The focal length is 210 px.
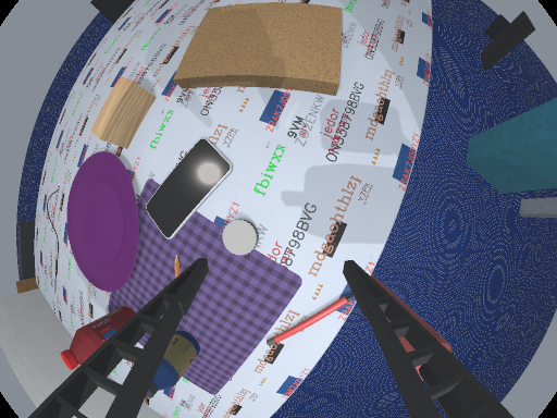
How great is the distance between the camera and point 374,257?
24.9 cm

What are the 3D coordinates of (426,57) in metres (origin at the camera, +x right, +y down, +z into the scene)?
(0.274, -0.280, 0.238)

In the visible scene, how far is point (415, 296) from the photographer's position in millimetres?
999

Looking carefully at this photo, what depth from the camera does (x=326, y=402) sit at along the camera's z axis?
1039 mm

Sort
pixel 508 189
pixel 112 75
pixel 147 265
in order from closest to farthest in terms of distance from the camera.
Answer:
pixel 147 265
pixel 112 75
pixel 508 189

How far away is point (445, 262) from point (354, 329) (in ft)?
2.340

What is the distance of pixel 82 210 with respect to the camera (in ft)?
0.982

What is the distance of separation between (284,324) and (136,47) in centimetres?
64.4

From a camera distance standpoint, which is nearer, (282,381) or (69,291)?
(282,381)

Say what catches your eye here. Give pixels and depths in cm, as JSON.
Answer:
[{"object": "pen", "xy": [309, 320], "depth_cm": 24.8}, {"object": "cap", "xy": [240, 236], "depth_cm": 25.3}, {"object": "bottle", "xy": [174, 361], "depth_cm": 20.5}, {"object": "plate", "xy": [103, 221], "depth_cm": 29.1}, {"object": "box", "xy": [265, 48], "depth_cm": 23.4}, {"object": "phone", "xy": [187, 187], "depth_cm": 26.7}]

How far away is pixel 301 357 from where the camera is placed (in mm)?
257

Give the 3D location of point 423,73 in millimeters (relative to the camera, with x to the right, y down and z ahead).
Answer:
(250, -233, 240)

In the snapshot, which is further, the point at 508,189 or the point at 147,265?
the point at 508,189

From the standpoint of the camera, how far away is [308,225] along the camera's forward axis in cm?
25.9

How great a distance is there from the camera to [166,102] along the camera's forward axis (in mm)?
283

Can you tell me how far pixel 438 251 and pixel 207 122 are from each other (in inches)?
53.50

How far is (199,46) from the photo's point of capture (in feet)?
0.803

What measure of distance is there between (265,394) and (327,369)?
112.1 cm
